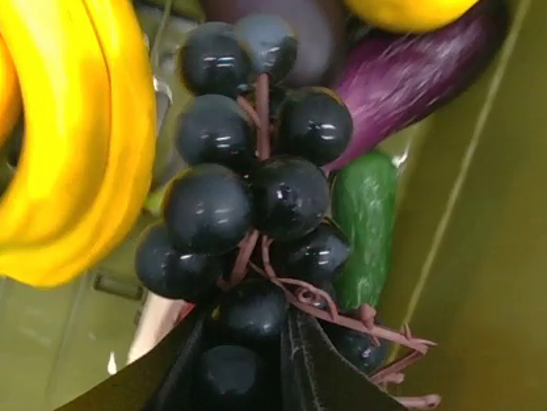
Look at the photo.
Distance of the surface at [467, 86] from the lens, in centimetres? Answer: 23.5 cm.
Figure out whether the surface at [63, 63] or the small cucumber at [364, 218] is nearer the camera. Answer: Closer: the surface at [63, 63]
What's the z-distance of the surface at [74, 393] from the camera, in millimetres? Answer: Close to 258 mm.
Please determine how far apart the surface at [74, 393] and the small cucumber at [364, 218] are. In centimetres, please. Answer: Around 15.6 cm, point to point.
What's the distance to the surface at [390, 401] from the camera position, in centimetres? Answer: Maybe 8.4 cm.
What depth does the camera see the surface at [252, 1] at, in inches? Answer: 7.9 in or so.
